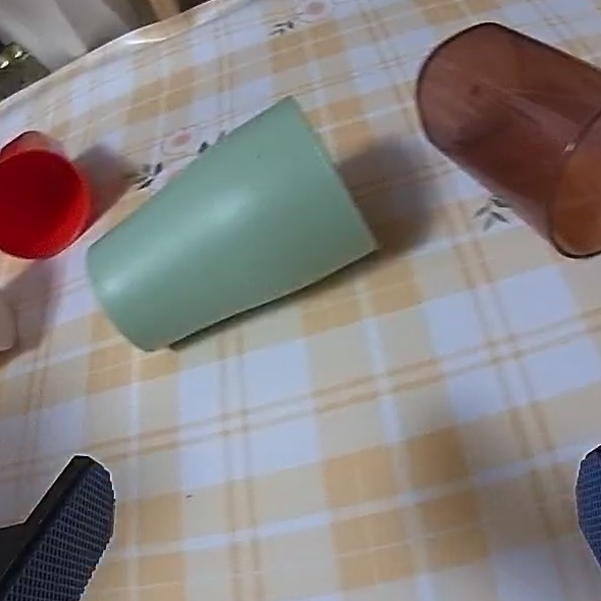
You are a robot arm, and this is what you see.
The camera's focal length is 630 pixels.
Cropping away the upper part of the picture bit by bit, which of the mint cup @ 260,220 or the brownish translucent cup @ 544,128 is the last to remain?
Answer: the mint cup
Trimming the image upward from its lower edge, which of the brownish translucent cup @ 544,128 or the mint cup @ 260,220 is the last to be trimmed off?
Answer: the brownish translucent cup
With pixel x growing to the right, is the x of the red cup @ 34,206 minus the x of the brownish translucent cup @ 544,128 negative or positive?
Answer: negative
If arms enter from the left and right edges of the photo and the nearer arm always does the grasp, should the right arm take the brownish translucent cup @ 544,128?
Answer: yes
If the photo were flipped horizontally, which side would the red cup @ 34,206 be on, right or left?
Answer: right
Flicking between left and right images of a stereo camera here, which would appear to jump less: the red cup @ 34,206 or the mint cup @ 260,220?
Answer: the red cup
